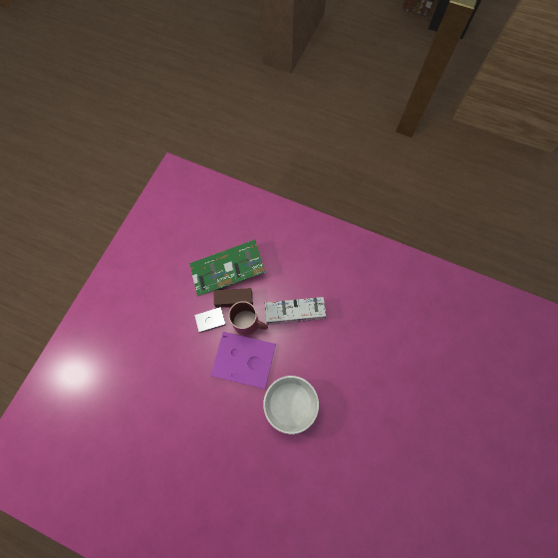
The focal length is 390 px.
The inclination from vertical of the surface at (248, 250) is 78°.
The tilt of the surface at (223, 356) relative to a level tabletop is 0°.
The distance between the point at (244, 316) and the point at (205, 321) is 119 millimetres.
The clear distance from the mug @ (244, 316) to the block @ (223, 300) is 12 millimetres.
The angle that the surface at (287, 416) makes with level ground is 0°.
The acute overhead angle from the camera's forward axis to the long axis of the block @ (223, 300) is 87°.
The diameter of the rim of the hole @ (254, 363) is 40 millimetres.
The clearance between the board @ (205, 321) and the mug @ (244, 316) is 21 millimetres.
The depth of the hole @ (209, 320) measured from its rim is 10 millimetres.
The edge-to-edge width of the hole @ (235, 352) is 24 millimetres.
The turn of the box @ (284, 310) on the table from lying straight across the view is 6°.
